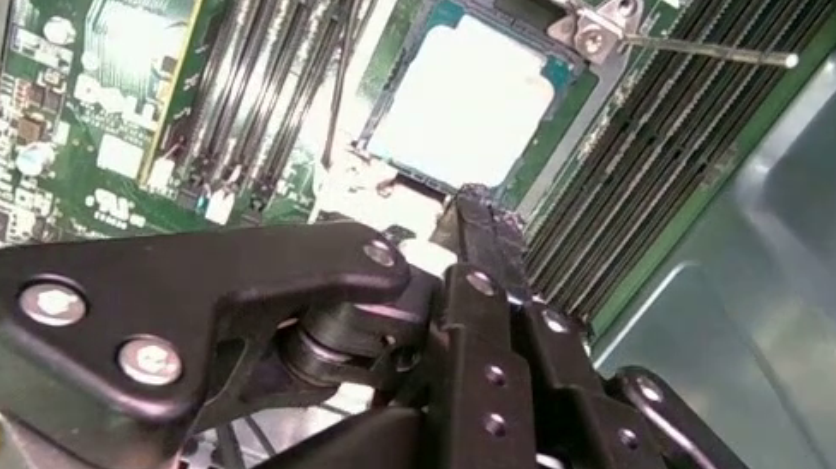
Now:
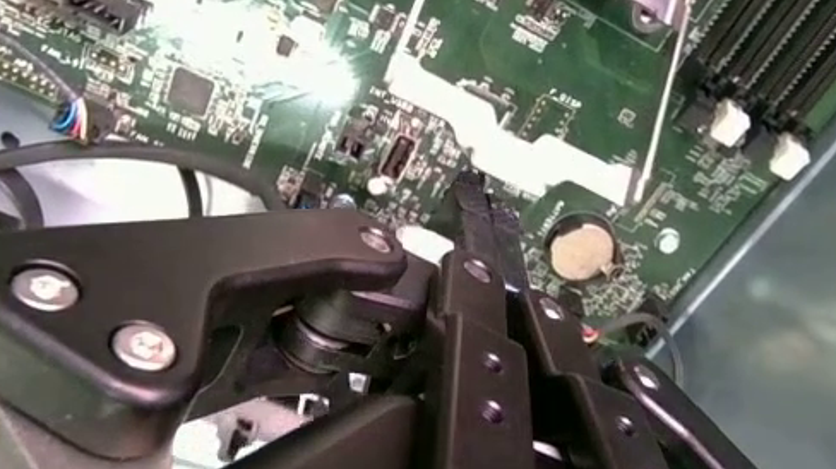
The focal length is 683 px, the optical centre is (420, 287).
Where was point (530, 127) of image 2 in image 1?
hidden
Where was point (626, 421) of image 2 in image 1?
on the gripper
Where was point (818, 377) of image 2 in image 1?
out of view
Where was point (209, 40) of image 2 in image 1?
hidden
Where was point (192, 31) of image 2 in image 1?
hidden
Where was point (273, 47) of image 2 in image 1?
hidden
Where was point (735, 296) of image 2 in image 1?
hidden
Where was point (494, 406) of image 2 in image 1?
on the gripper
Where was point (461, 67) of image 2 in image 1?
hidden
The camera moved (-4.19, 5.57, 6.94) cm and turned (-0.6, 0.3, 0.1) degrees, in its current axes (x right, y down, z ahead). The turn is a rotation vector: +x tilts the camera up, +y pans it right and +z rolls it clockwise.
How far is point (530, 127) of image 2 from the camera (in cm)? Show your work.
Same point in image 1: hidden, so can't triangulate
Estimated depth ~ 19.2 cm
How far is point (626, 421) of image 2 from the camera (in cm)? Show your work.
Same point in image 1: it moves with the camera, so can't triangulate
Estimated depth ~ 9.7 cm
